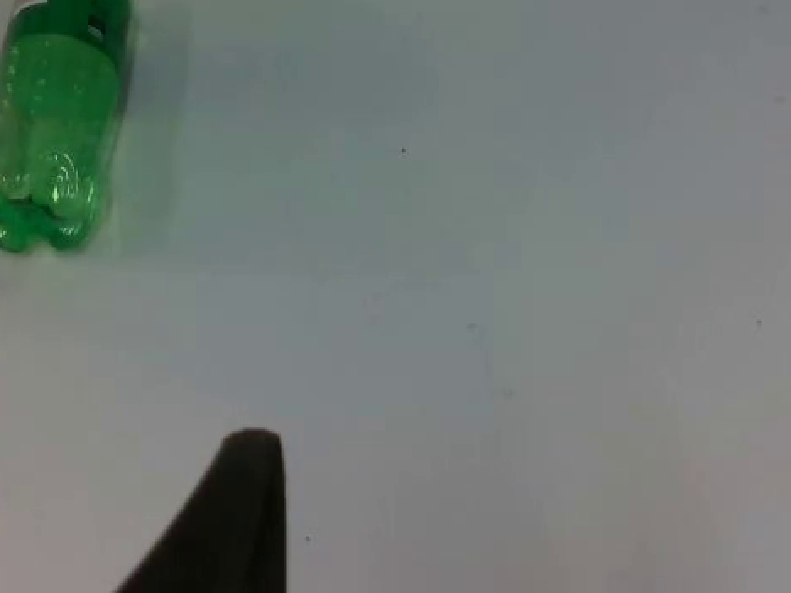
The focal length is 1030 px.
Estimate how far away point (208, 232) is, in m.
0.498
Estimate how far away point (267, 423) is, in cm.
43.2
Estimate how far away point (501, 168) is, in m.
0.518
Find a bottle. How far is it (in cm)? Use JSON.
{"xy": [36, 171], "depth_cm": 46.8}
